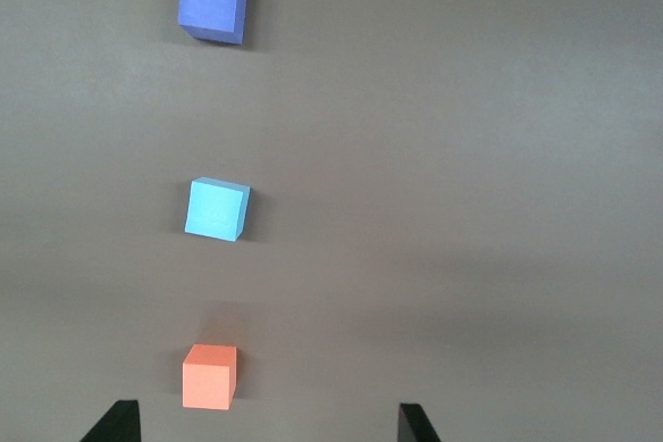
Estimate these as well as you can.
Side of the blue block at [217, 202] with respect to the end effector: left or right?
Going by the photo, left.
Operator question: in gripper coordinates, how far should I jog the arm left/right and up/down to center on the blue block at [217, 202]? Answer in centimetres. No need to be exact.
Move the gripper 8 centimetres left and 8 centimetres up.
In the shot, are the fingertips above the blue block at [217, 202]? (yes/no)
No.
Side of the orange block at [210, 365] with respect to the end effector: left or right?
Going by the photo, left.
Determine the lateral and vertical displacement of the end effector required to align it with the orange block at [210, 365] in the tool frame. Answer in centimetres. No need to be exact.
Move 10 centimetres left and 13 centimetres down.
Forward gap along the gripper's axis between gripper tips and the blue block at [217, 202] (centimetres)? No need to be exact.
36 centimetres or so.
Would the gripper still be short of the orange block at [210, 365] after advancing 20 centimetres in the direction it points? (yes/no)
yes
